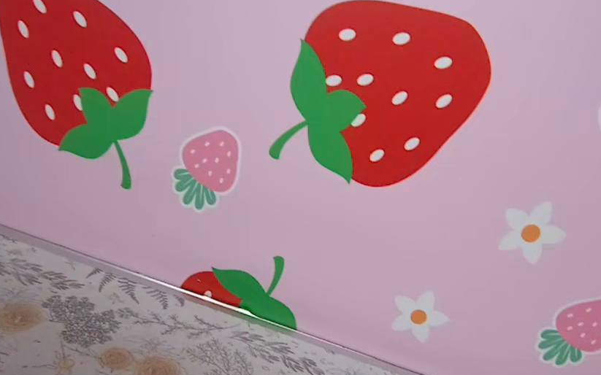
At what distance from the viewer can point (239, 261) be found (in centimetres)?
57.5

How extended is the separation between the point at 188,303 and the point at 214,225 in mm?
89

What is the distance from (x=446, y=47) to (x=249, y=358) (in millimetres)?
344

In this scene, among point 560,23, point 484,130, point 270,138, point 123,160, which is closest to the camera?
point 560,23

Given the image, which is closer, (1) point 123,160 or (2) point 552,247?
(2) point 552,247

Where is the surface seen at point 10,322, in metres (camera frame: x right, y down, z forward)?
(-0.276, 0.122, 0.463)

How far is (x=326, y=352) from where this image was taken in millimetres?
537

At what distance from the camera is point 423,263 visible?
0.531m

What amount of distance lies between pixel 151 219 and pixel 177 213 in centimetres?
3.4

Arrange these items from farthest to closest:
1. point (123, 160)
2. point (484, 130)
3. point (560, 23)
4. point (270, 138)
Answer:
point (123, 160) → point (270, 138) → point (484, 130) → point (560, 23)

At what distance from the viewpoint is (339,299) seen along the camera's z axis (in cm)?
56.3

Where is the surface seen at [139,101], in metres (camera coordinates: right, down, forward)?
(-0.172, -0.082, 0.545)

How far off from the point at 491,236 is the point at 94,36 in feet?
1.491

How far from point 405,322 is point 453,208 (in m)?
0.139

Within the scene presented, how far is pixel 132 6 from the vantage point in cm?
51.9

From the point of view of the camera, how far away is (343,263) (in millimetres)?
550

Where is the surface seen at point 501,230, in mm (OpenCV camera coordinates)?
(209, 44, 503)

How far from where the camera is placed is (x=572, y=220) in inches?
19.16

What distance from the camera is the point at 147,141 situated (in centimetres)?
55.6

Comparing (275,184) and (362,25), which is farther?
(275,184)

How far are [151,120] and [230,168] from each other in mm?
97

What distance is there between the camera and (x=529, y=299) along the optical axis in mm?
518

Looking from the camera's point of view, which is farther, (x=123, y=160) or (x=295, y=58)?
(x=123, y=160)
